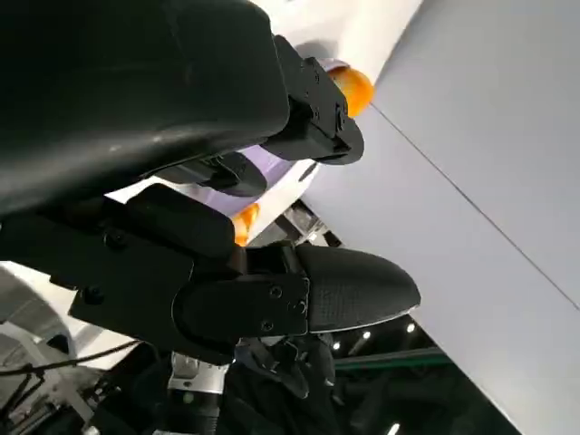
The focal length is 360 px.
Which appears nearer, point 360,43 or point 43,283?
point 43,283

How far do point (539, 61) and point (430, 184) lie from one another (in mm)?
260

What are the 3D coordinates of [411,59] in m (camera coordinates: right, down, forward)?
(0.185, -0.254, 0.562)

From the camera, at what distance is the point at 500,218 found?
60.2 centimetres

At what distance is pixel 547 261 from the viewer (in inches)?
22.94

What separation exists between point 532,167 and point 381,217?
0.33 meters

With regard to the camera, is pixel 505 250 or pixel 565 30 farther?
pixel 505 250

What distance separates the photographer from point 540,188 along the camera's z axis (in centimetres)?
53.2

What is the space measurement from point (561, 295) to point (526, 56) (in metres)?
0.40

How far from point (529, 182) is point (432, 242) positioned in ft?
0.77

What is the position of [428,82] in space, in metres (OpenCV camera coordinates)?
(0.211, -0.216, 0.561)

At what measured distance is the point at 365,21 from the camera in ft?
1.24

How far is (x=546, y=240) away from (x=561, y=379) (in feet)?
1.06

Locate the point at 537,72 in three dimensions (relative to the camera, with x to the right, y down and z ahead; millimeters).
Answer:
(316, -191, 459)

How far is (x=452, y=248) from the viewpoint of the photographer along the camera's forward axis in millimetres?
707

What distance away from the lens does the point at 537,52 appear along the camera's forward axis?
447mm

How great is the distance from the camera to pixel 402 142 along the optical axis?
65.9 cm

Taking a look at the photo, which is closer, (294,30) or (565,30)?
(294,30)

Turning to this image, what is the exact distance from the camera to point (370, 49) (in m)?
0.47

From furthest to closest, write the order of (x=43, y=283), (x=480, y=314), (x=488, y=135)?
(x=480, y=314) > (x=488, y=135) > (x=43, y=283)

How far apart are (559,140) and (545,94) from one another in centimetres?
6.8

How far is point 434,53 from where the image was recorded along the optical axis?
0.53m

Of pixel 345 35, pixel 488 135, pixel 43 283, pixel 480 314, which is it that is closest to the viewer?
pixel 43 283
